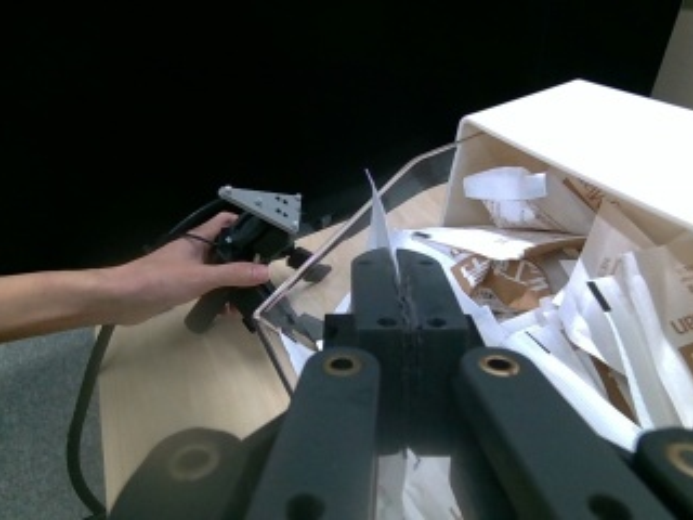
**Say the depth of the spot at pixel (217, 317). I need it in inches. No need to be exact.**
20 inches.

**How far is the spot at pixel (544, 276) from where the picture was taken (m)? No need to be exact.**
0.17 metres.

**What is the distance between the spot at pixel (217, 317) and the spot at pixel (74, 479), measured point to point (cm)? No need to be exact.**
22 centimetres.

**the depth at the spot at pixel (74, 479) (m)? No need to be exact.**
0.48 metres.

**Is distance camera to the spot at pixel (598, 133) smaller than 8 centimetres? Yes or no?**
No.

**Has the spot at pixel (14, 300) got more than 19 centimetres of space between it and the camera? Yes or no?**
Yes.

